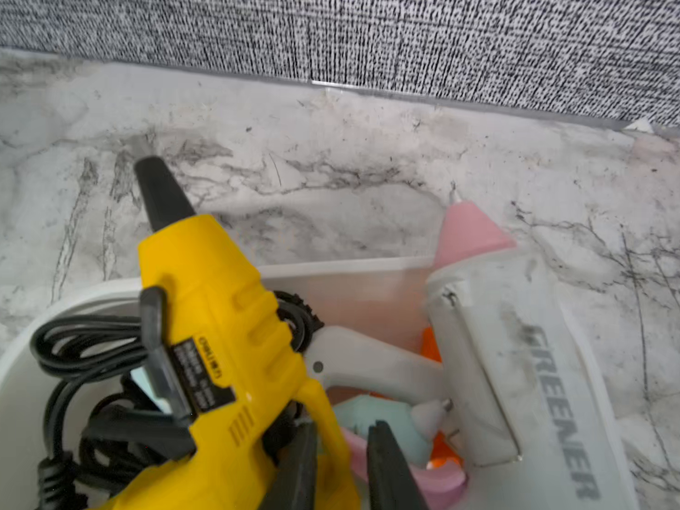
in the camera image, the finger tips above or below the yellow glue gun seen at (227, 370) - below
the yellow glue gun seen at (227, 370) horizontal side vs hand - left
